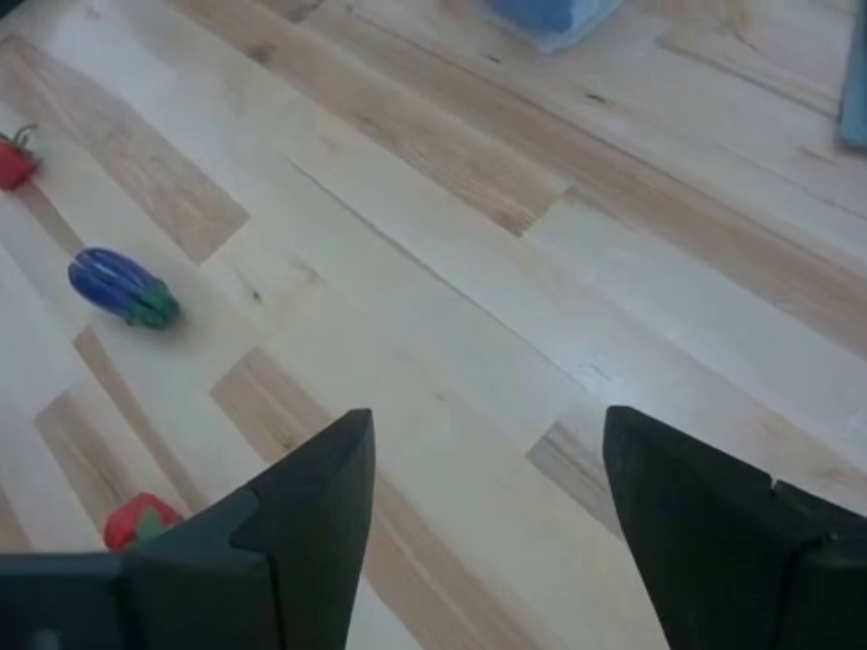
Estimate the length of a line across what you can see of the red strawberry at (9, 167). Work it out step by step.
Physical size ≈ 3.6 cm
Endpoints: (5, 136), (13, 188)
Size in the image = √((13 - 5)² + (188 - 136)²) = 53 px
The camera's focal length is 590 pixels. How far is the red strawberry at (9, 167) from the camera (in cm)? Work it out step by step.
Distance from the camera = focal length · physical size / size in the image = 590 · 3.6 / 53 = 40.1 cm
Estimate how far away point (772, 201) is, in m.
0.298
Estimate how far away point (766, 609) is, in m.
0.063
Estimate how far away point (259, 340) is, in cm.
33.2
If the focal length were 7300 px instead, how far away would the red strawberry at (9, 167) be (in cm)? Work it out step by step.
Distance from the camera = focal length · physical size / size in the image = 7300 · 3.6 / 53 = 495.8 cm
